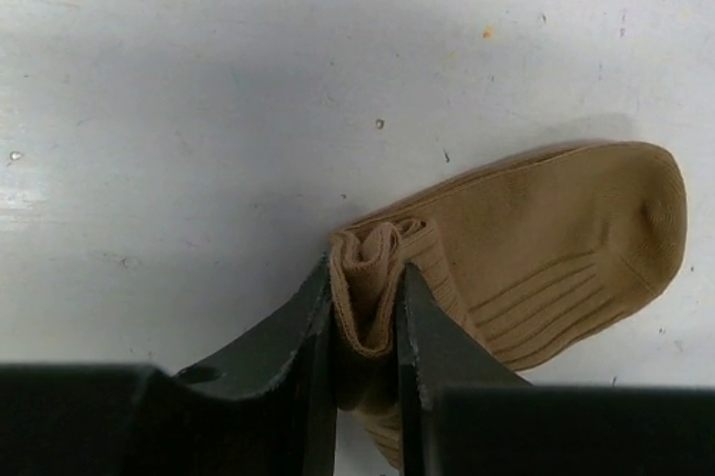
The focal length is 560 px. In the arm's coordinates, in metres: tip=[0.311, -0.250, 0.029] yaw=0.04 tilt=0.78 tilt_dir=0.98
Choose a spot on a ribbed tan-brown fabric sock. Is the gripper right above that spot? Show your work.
Ribbed tan-brown fabric sock: pixel (545, 246)
Going straight down, the gripper lands at: (373, 273)
Offset right in the image ≈ 0.071 m
Offset up in the image ≈ -0.008 m (measured parallel to the ground, though from here the point appears above the landing spot)
Image right, in the arm's axes = (cos(yaw), sin(yaw)) = (cos(0.04), sin(0.04)) = (0.999, 0.040)
Image up, in the arm's axes = (-sin(yaw), cos(yaw)) = (-0.040, 0.999)
Move = offset right × image right + offset up × image up = 0.071 × (0.999, 0.040) + (-0.008) × (-0.040, 0.999) = (0.071, -0.005) m
New position = tip + move = (0.311, -0.250) + (0.071, -0.005) = (0.382, -0.255) m
Distance to move = √(0.071² + (-0.005)²) = 0.071 m
Lined up (within 0.02 m)? 0.071 ≥ 0.02, so no
